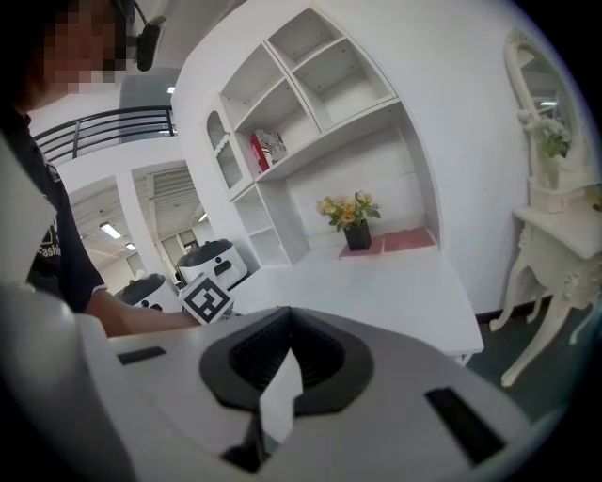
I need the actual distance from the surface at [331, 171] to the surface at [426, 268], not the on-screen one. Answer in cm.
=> My estimate is 61.6 cm.
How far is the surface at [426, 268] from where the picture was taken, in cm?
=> It's roughly 34.2 cm from the lens.
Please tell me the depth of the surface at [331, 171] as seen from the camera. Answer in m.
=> It's 0.701 m away.
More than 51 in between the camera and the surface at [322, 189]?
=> nope
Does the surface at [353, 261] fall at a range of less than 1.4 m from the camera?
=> yep
